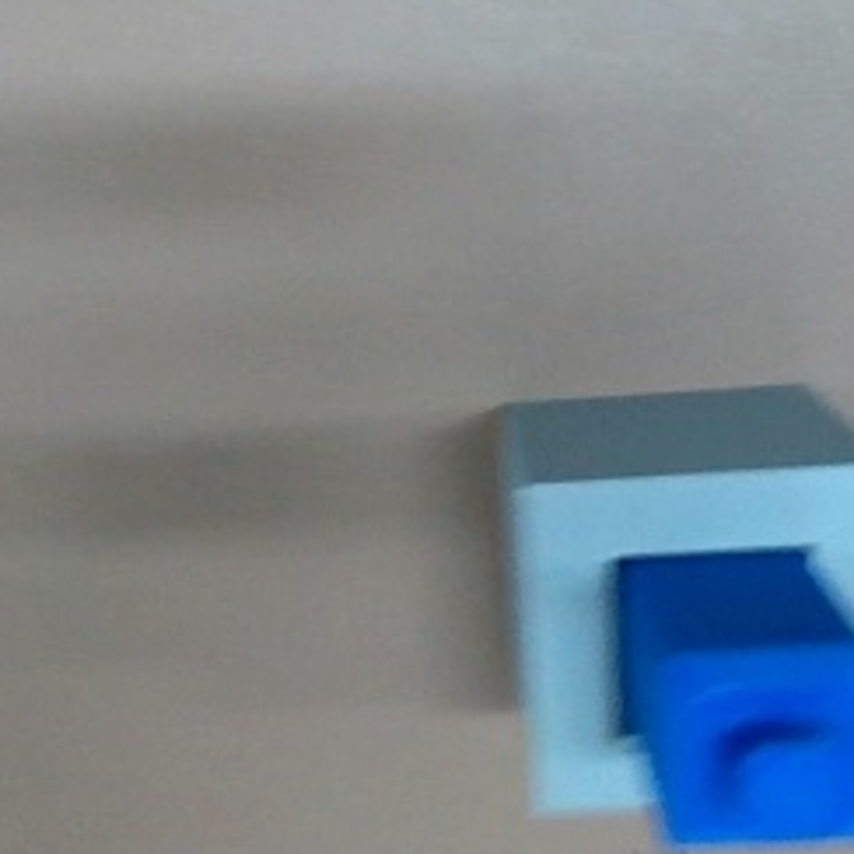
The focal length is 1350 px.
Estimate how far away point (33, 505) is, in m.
0.427
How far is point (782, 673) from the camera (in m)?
0.299
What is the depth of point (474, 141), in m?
0.394
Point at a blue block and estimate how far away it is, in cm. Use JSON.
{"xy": [750, 680], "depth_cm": 29.9}
